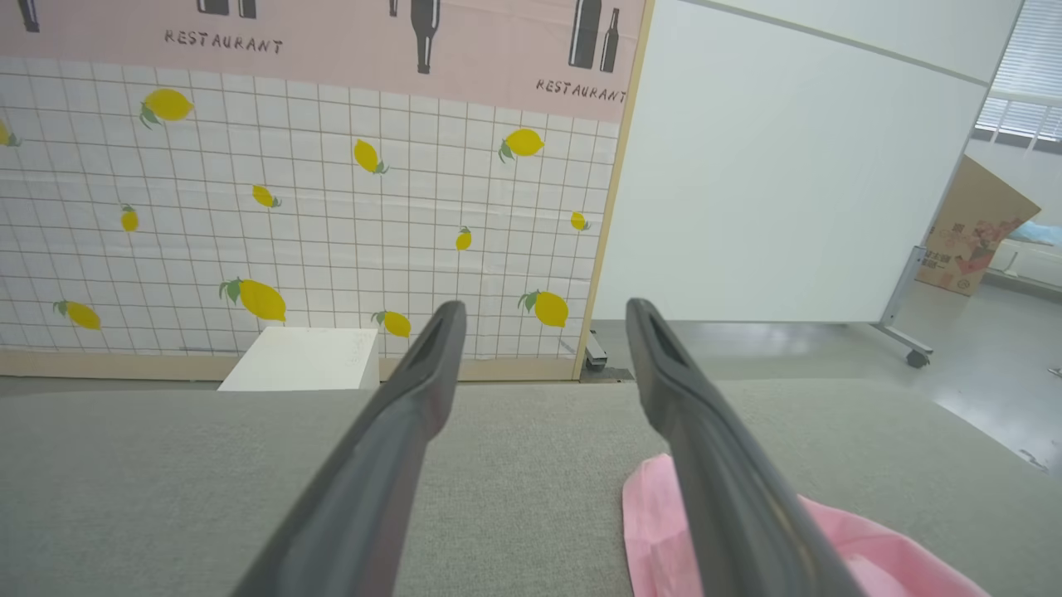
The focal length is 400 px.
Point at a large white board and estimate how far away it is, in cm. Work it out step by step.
Pixel: (798, 131)
Opposite edges: (764, 321), (822, 37)
Size in the image = √((822 - 764)² + (321 - 37)²) = 290 px
Actual size ≈ 75.1 cm
Distance = focal length × actual size / size in the image = 400 × 75.1 / 290 = 103.6 cm
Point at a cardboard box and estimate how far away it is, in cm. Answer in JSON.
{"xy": [960, 266], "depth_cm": 185.7}
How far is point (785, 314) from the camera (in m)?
1.228
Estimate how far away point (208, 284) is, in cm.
73.9
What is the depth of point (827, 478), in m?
0.326
